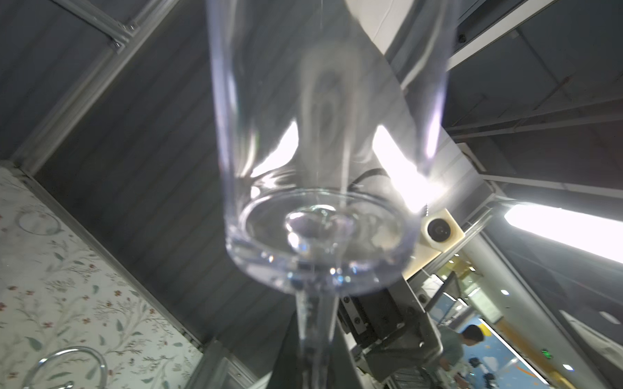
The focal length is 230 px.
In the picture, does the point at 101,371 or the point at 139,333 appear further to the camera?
the point at 139,333

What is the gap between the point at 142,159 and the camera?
681 mm

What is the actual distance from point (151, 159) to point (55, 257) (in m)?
0.300

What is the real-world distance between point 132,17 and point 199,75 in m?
0.200

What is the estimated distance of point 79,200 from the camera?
701 millimetres

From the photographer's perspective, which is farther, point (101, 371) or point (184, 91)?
point (184, 91)

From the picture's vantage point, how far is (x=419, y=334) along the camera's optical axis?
0.640ft

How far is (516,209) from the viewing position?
57.2 centimetres

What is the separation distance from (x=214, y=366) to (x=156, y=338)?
0.611 ft

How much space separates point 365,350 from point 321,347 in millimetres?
154

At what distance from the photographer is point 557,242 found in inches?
18.66

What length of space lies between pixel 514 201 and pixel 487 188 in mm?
88

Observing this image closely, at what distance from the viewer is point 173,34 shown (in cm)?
63.4

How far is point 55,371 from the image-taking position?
439 millimetres

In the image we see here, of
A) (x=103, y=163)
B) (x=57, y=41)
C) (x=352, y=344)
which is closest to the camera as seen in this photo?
(x=352, y=344)

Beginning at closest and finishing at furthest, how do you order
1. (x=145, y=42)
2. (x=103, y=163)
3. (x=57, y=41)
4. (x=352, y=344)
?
1. (x=352, y=344)
2. (x=57, y=41)
3. (x=145, y=42)
4. (x=103, y=163)

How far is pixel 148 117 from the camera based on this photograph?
2.181 feet

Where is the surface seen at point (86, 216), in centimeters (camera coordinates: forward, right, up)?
(70.8, -67.9, -6.1)

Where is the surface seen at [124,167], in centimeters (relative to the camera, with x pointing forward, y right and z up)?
(68.6, -54.9, 7.4)

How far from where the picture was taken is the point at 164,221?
70.6 cm

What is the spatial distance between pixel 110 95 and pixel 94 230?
38.2 cm

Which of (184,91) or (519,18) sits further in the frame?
(519,18)

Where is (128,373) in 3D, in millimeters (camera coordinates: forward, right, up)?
(521, -403, -367)
